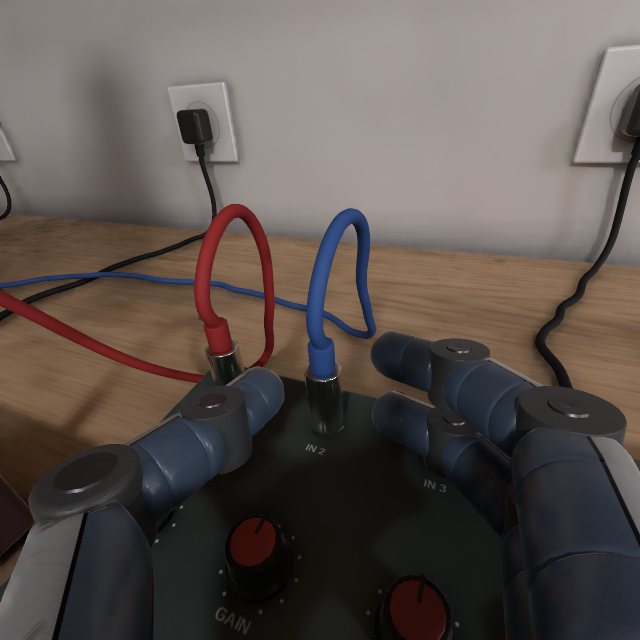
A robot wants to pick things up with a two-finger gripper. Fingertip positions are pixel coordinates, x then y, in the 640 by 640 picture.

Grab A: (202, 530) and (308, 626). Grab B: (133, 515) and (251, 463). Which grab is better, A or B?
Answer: A

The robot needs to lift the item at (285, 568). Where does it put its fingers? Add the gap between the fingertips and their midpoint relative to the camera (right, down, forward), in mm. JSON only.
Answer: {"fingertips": [[189, 602], [322, 527]], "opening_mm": 40, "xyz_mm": [-17, 69, 103]}

